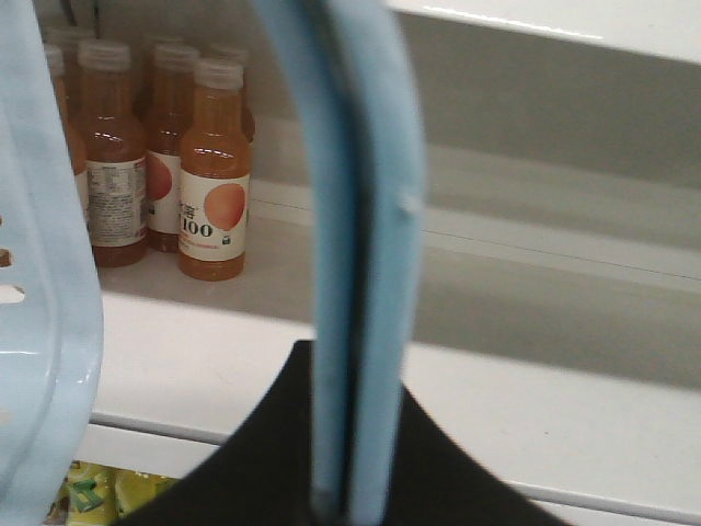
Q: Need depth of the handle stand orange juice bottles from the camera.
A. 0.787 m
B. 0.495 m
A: B
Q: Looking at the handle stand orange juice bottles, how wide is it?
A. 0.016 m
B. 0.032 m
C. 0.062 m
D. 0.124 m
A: C
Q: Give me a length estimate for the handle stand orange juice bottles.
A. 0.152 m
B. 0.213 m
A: B
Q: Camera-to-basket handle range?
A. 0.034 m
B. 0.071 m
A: B
